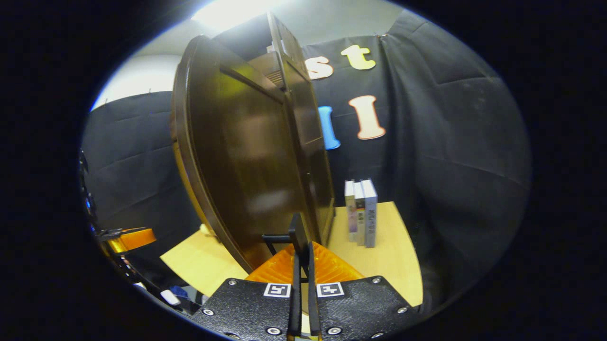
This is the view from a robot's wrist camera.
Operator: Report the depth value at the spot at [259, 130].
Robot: It's 16.7 cm away.
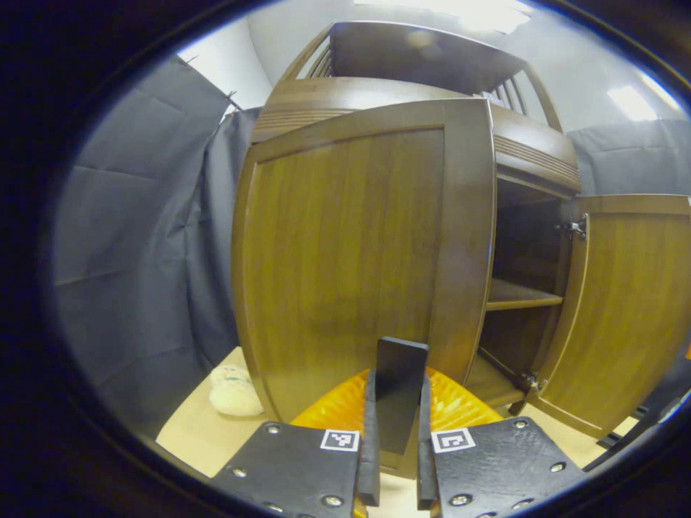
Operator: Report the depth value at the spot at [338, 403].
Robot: It's 9.0 cm away.
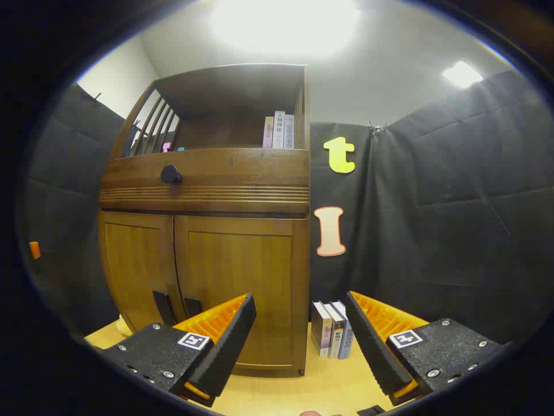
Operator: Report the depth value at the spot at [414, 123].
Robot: It's 65.8 cm away.
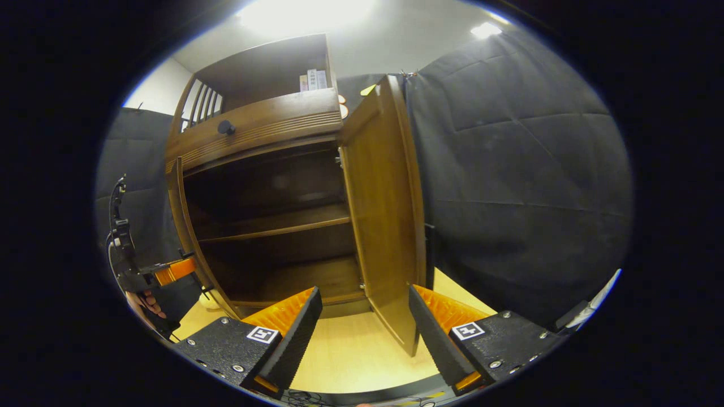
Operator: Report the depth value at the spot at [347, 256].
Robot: It's 81.5 cm away.
